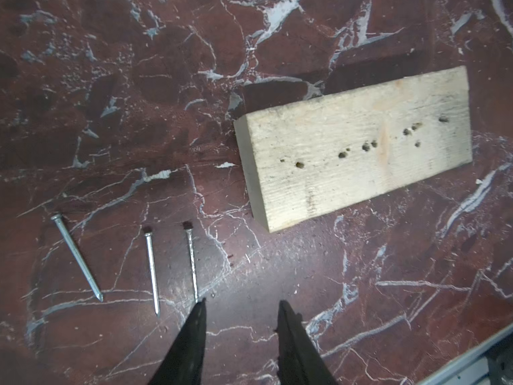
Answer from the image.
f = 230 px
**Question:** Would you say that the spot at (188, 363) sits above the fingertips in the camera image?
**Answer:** no

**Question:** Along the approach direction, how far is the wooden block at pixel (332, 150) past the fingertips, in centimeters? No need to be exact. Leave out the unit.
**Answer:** 10

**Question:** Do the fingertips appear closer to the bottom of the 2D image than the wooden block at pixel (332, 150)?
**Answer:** yes

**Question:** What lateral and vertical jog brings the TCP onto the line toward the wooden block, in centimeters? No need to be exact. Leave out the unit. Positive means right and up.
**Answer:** [+7, +3]

